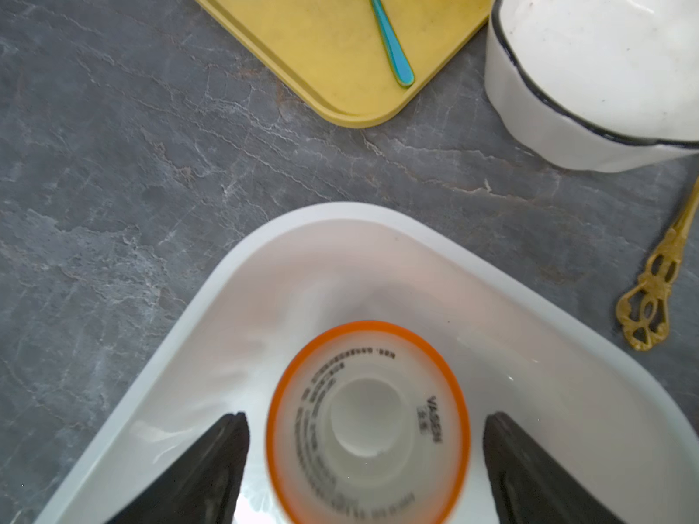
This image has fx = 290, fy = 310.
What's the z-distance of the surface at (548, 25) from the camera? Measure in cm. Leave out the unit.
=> 17.0
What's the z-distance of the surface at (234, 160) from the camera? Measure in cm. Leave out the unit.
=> 17.8
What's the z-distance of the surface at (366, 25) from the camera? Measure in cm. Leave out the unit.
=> 18.6
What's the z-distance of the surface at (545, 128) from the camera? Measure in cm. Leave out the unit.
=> 13.8
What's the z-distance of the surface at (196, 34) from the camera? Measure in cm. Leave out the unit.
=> 19.8
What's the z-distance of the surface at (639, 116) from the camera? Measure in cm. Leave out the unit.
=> 15.5
